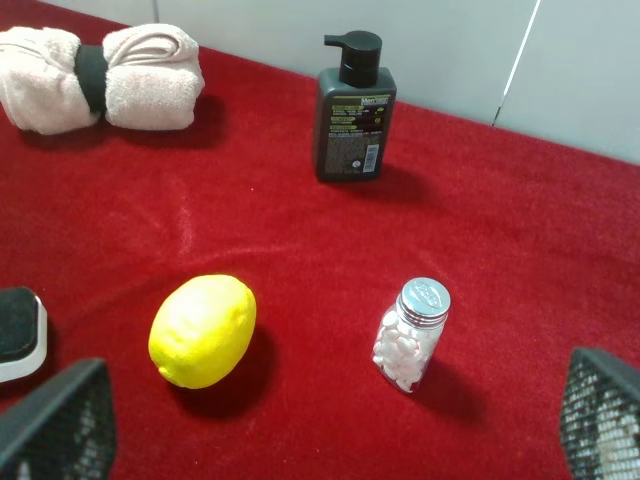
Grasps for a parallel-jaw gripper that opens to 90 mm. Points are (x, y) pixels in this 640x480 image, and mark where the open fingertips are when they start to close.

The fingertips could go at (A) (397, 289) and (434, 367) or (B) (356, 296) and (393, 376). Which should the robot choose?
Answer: A

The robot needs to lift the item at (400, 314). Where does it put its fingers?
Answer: [[370, 312], [456, 344]]

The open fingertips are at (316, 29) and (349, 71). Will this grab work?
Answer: No

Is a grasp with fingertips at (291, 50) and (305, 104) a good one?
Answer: No

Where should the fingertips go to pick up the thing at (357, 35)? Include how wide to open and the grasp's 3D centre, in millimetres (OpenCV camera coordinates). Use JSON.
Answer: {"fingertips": [[302, 71], [393, 69]], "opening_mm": 78, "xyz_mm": [22, -143, 511]}

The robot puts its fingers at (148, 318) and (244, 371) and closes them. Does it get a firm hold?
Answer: Yes

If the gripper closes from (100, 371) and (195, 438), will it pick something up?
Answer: No

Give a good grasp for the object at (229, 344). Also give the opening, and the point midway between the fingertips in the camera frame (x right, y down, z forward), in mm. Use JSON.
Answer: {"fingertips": [[164, 295], [242, 381]], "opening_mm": 88, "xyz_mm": [-80, 63, 406]}

